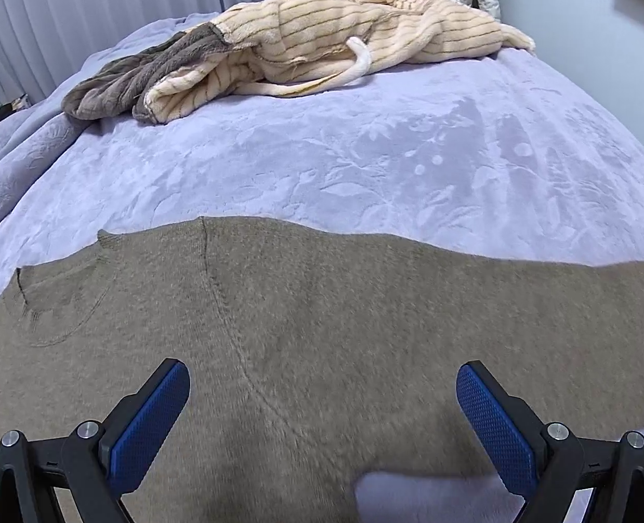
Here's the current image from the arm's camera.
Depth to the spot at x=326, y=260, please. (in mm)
approximately 210 millimetres

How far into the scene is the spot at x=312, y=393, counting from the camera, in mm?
approximately 163 millimetres

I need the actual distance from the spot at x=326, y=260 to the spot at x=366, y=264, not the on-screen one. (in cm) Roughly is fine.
approximately 3 centimetres

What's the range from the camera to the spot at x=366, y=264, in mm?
approximately 204 millimetres

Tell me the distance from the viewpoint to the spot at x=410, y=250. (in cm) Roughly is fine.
approximately 20 centimetres

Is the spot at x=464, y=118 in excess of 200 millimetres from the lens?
yes

